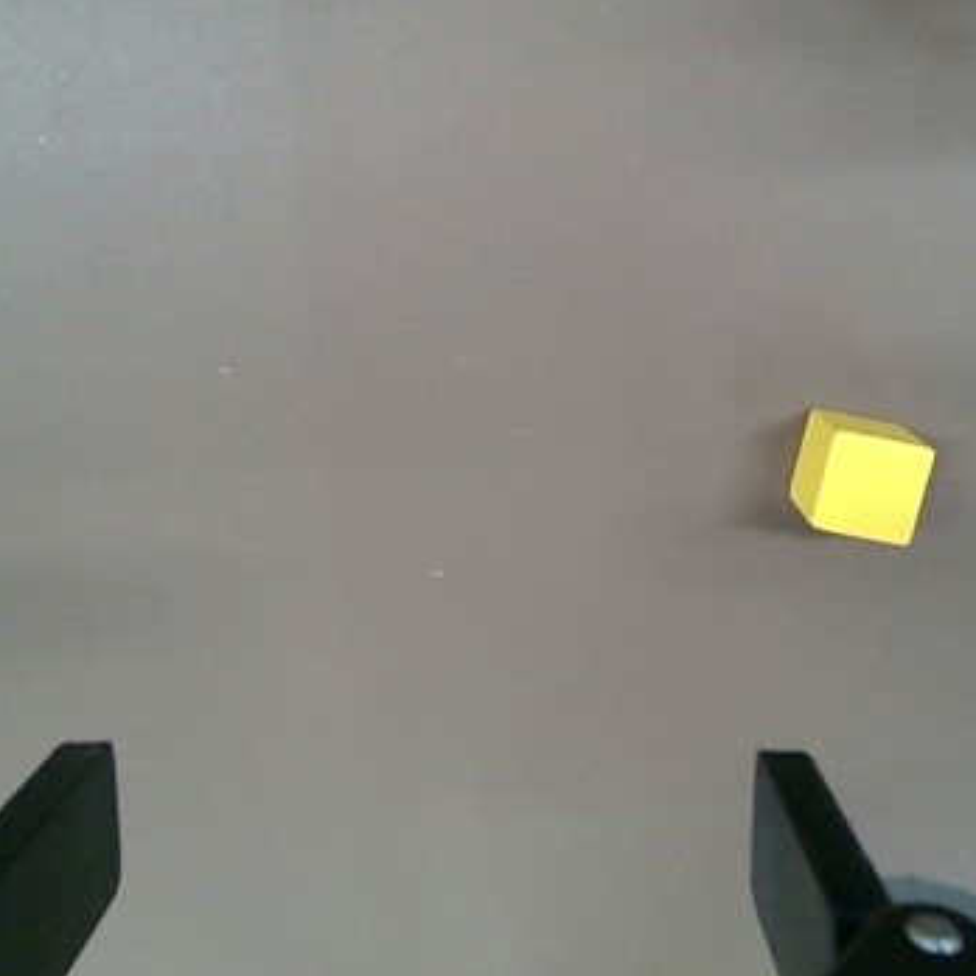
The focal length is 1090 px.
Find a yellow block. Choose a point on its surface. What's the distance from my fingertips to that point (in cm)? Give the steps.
Where the fingertips would meet: pixel (446, 778), depth ≈ 16.4 cm
Yellow block: pixel (862, 469), depth ≈ 51.1 cm
Ahead = object depth - fingertip depth = 51.1 - 16.4 = 34.7 cm
Right of the fingertips ≈ 17.3 cm
Down from the fingertips ≈ -1.9 cm
Straight-line distance = √(ahead² + right² + down²) = √(34.7² + 17.3² + (-1.9)²) = 38.8 cm
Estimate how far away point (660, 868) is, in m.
0.615
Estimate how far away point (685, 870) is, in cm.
61.5
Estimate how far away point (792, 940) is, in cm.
12.5
